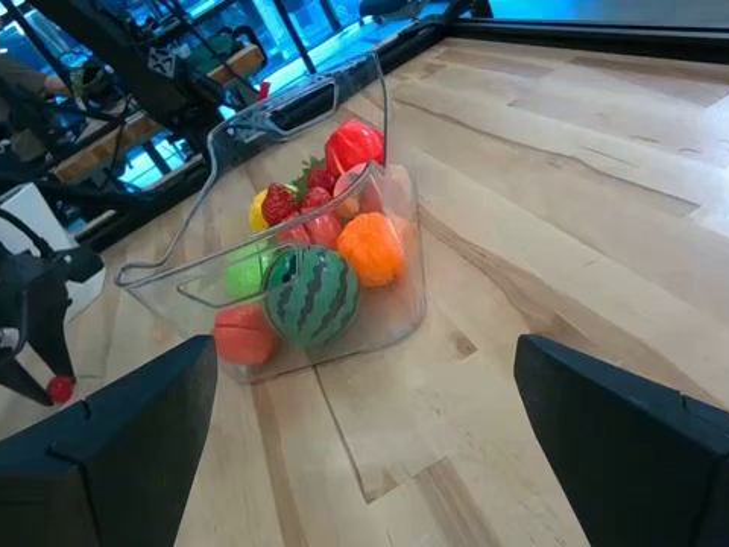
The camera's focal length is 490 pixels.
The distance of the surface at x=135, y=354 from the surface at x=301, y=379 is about 20 cm.
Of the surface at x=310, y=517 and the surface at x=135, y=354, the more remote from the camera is the surface at x=135, y=354.
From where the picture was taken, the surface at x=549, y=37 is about 53 cm away.
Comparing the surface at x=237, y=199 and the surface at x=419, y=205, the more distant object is the surface at x=237, y=199.
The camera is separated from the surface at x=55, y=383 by 41 cm.
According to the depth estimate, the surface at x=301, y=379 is 31 cm from the camera.
